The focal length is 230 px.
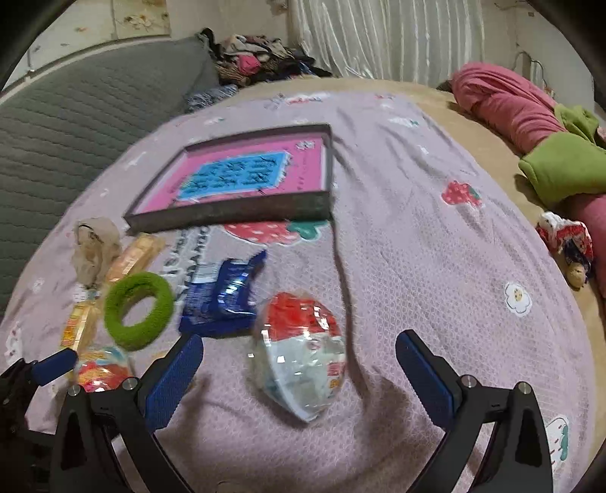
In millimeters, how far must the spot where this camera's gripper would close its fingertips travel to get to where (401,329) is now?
69

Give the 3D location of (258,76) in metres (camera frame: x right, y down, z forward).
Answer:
(-0.315, -1.414, 1.296)

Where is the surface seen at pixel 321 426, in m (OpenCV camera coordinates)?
(0.012, 0.096, 0.114)

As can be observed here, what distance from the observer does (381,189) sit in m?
0.259

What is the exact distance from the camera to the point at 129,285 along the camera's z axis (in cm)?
17.9

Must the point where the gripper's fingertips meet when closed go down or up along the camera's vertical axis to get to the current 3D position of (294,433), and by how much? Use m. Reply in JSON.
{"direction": "down", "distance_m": 0.064}

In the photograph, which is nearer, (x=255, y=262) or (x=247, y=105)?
(x=255, y=262)

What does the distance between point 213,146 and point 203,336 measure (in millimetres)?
396

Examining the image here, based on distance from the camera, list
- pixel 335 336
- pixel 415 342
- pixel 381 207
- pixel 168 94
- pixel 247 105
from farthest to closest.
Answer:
pixel 168 94 > pixel 247 105 > pixel 381 207 > pixel 335 336 > pixel 415 342

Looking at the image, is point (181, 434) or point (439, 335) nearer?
point (181, 434)

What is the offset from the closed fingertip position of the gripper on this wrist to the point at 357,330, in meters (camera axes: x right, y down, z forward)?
(0.035, 0.005, 0.014)

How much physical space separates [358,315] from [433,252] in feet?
0.324

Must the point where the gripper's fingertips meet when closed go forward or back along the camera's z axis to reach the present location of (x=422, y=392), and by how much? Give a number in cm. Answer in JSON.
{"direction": "back", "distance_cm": 5.3}

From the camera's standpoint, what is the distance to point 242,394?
12.8 cm

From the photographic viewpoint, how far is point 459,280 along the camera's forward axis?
0.161 metres

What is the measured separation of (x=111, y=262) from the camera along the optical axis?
220mm

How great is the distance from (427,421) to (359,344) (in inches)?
2.69

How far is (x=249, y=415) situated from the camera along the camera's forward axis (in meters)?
0.119

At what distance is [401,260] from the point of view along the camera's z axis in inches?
7.23

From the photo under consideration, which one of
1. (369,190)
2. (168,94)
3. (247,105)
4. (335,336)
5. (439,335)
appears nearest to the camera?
(335,336)

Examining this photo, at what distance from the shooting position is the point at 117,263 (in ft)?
0.672

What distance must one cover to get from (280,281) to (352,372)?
9.1 centimetres

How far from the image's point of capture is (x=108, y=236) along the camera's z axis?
221mm

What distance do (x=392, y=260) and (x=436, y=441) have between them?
5.67 inches

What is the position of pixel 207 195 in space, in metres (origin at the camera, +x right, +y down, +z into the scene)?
(-0.134, -0.100, 0.305)

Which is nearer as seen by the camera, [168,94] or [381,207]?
[381,207]

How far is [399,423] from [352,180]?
0.876 ft
